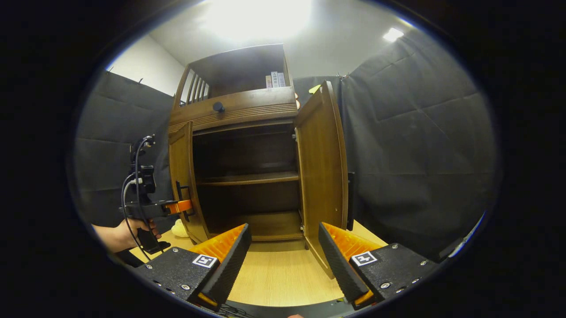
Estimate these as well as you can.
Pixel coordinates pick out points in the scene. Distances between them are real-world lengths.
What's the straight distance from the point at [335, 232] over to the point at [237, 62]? 1.007 m.
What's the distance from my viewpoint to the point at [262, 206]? 0.951 m.
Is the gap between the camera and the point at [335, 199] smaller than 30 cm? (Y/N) Y.
